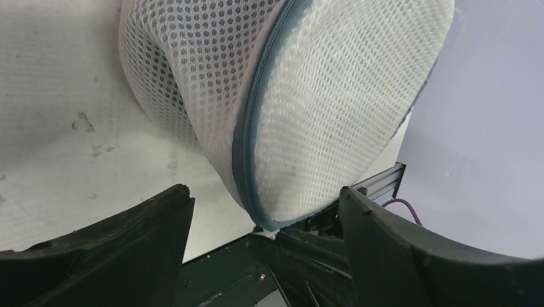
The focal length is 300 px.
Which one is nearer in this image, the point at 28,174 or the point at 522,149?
the point at 28,174

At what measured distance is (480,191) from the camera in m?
0.63

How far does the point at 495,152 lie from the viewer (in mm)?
604

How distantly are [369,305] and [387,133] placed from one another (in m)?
0.15

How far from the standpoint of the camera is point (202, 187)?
0.901 feet

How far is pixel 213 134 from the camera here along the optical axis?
130 millimetres

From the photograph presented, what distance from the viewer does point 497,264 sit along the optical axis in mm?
41

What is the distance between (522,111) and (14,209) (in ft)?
2.46

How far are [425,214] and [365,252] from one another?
27.95 inches

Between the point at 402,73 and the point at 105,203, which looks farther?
the point at 105,203

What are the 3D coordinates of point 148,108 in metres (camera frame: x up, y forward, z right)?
(0.028, 0.187, -0.077)

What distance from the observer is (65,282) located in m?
0.06

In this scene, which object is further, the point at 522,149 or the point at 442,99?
the point at 442,99

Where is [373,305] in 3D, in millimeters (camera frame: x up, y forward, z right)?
(-48, 93, 32)

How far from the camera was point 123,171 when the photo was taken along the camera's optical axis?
21.3cm

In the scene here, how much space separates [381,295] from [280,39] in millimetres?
90

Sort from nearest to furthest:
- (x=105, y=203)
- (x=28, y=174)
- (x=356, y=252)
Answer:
(x=356, y=252) < (x=28, y=174) < (x=105, y=203)

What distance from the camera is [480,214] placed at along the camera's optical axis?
25.14 inches

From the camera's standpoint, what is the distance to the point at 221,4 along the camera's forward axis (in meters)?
0.12

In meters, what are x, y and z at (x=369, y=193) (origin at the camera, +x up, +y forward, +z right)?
(-0.083, 0.624, 0.202)

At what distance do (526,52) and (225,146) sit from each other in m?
0.67

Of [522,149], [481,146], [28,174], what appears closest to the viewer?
[28,174]

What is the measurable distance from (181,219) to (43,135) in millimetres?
106
